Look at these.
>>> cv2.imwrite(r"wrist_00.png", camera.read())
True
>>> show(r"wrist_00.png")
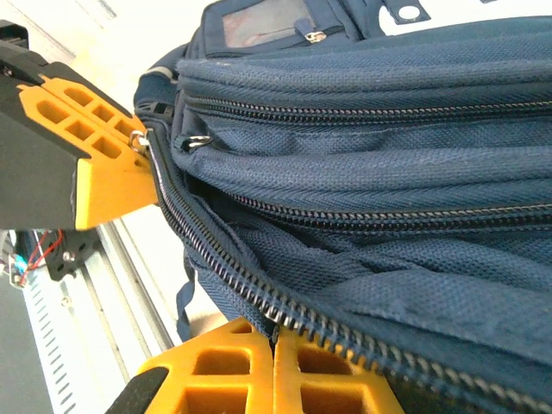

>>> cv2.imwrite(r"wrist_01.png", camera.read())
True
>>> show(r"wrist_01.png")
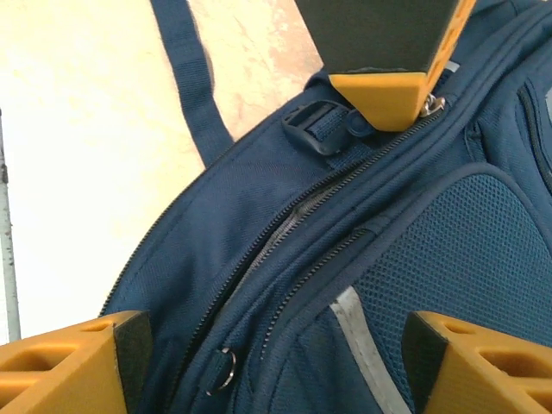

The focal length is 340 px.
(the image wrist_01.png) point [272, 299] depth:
12 centimeters.
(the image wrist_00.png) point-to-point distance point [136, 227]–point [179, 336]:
14 centimeters.
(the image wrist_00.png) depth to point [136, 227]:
38 centimeters.
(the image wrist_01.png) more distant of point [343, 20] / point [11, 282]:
Point [11, 282].
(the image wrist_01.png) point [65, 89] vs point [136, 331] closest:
Point [136, 331].
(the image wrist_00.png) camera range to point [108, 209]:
13 centimeters.
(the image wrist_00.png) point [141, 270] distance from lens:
35 centimeters.
